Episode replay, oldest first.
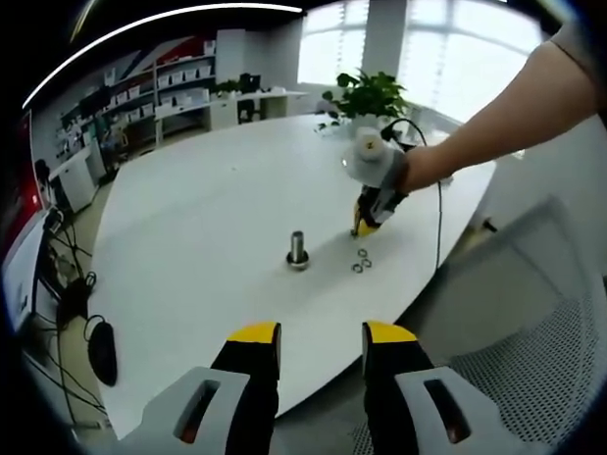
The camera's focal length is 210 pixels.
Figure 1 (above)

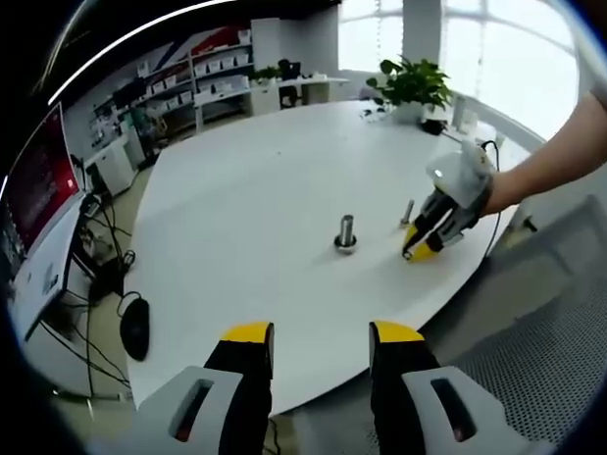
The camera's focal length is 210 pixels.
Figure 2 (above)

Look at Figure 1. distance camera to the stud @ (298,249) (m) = 0.313
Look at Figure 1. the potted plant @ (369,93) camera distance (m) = 0.764
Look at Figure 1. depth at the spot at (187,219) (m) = 0.427
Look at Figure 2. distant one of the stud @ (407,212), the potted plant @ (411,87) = potted plant
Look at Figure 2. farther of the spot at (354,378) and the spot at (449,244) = spot at (449,244)
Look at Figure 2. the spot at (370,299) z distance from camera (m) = 0.270
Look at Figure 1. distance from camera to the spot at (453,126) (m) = 1.666
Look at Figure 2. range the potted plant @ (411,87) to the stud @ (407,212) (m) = 0.743
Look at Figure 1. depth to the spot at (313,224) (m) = 0.424
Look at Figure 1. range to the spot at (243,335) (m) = 0.088
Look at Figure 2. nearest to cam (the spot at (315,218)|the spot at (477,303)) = spot at (477,303)
